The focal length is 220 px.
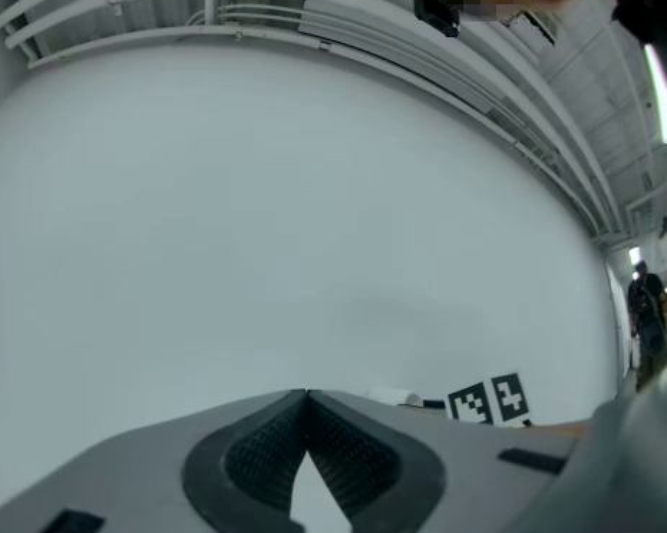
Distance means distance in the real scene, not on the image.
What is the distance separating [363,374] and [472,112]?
4.835 feet

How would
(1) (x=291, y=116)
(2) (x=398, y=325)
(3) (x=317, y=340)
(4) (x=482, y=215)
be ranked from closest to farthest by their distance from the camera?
(3) (x=317, y=340), (2) (x=398, y=325), (1) (x=291, y=116), (4) (x=482, y=215)

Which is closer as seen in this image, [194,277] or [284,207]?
[194,277]

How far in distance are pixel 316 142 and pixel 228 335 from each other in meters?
0.588

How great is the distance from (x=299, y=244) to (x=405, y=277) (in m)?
0.281

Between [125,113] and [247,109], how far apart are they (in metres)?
0.418

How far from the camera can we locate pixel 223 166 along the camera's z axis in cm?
47.9

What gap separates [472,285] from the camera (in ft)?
2.102

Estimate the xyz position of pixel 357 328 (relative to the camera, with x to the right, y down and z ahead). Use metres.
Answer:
(0.054, 0.134, 0.457)

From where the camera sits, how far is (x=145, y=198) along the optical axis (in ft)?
1.257

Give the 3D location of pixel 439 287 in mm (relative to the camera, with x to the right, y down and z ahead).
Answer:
(297, 55, 584)

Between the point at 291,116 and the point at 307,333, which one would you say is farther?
the point at 291,116

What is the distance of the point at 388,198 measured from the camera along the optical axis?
2.054 feet

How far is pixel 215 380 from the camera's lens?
0.324 meters

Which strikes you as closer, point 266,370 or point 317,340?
point 266,370

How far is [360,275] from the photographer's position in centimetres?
50.3

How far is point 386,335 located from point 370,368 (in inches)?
3.27

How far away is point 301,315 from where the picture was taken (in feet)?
1.390

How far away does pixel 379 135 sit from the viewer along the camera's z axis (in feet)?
2.412

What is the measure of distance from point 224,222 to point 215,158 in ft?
0.671

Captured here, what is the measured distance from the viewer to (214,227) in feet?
1.380

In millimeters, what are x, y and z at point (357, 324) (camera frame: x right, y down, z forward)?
(54, 125, 460)

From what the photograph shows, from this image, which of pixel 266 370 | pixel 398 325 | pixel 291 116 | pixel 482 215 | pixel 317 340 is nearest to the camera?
pixel 266 370
